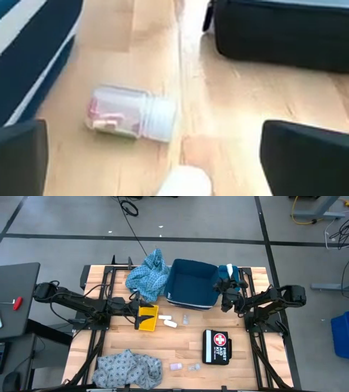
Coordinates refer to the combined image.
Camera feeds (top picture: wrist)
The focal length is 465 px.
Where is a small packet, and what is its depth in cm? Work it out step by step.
Location: (130, 113)
Edge pixels: (89, 104), (173, 121)
Span in pixels = sqrt((173 - 89)**2 + (121 - 104)**2) = 86 px
True span ~ 6.1 cm
Distance = focal length * true span / span in pixels = 465 * 6.1 / 86 = 33.0 cm
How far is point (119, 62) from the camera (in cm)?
41.8
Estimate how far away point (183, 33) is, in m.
0.462
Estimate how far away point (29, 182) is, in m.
0.089
